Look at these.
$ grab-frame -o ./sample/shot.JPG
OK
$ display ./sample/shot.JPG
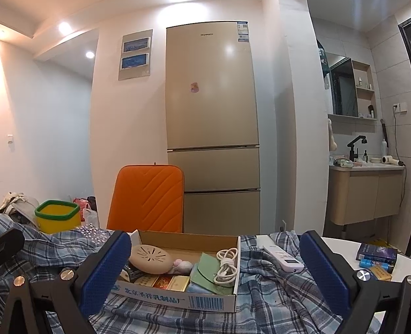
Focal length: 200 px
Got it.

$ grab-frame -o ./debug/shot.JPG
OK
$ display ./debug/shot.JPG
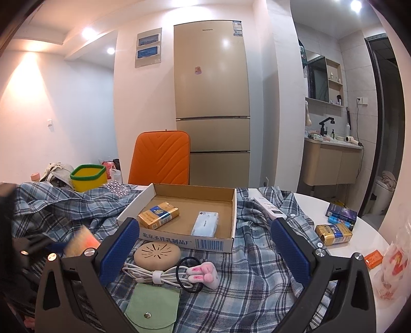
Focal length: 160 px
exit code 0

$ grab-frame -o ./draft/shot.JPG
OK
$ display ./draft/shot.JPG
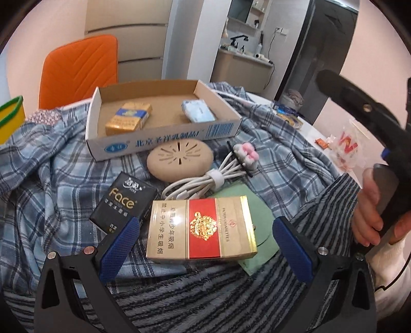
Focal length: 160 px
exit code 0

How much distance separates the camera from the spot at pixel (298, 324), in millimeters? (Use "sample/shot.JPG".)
Approx. 187 millimeters.
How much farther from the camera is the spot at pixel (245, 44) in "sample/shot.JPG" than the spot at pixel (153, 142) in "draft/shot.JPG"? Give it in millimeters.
859 millimeters.
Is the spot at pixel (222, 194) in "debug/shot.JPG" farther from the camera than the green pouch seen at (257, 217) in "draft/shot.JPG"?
Yes.
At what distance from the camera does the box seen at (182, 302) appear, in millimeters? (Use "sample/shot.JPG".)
Approx. 248 millimeters.
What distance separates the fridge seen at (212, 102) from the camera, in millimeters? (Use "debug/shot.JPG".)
Approx. 1017 millimeters.
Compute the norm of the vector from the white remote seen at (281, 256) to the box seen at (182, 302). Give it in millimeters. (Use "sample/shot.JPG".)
Approx. 205 millimeters.
